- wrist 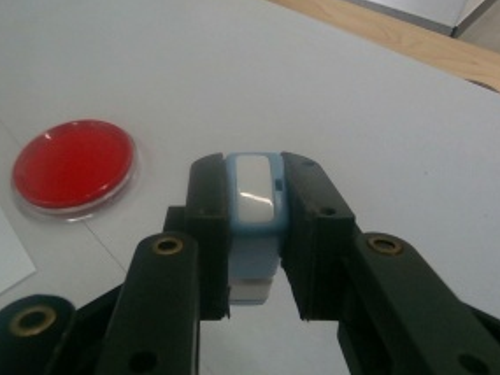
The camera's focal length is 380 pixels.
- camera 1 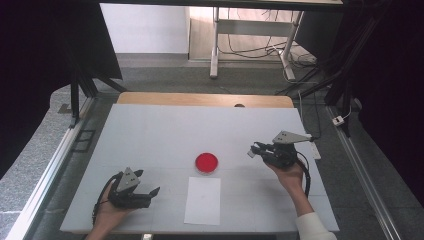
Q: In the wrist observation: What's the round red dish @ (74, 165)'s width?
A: Maybe 7.7 cm.
